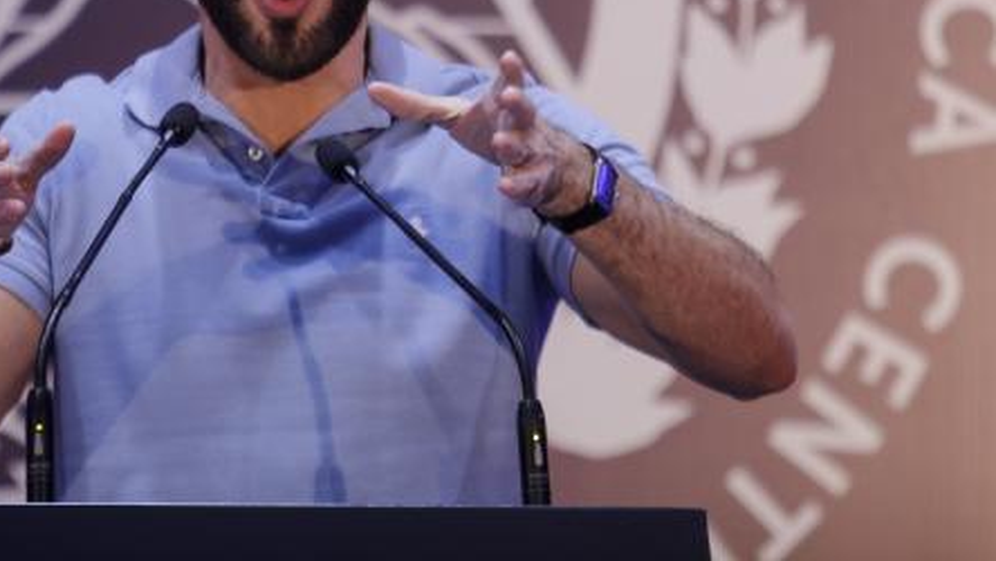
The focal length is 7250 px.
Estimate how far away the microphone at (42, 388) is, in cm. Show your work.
Edge pixels: (180, 102), (27, 501)
Physical size across the line of sight ≈ 25.1 cm
Size in pixels = √((180 − 27)² + (501 − 102)²) = 427 px
Depth = focal length × physical size / size in pixels = 7250 × 25.1 / 427 = 426.2 cm
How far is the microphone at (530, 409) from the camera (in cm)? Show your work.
Edge pixels: (330, 136), (549, 501)
Physical size across the line of sight ≈ 24.9 cm
Size in pixels = √((549 − 330)² + (501 − 136)²) = 426 px
Depth = focal length × physical size / size in pixels = 7250 × 24.9 / 426 = 423.8 cm
